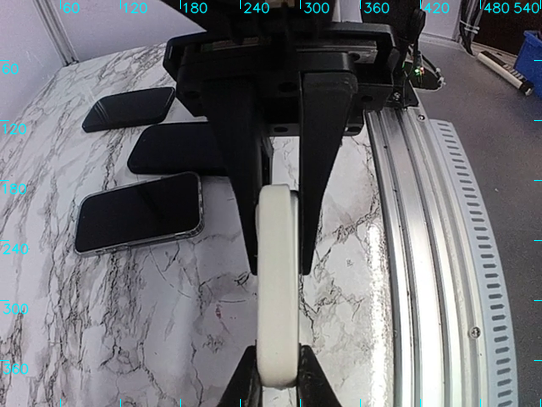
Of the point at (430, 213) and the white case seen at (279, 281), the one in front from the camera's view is the white case seen at (279, 281).
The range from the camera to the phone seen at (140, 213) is 0.269 meters.
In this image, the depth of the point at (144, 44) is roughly 0.583 meters.
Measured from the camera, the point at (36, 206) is 0.298 meters away.
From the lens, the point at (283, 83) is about 0.108 meters away.
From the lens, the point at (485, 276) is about 0.225 meters away.
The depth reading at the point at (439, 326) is 0.208 meters.
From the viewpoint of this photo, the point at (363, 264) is 0.241 meters away.
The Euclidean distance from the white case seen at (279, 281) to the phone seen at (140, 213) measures 0.235 meters.
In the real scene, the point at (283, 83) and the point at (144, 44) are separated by 0.683 meters, point to point.
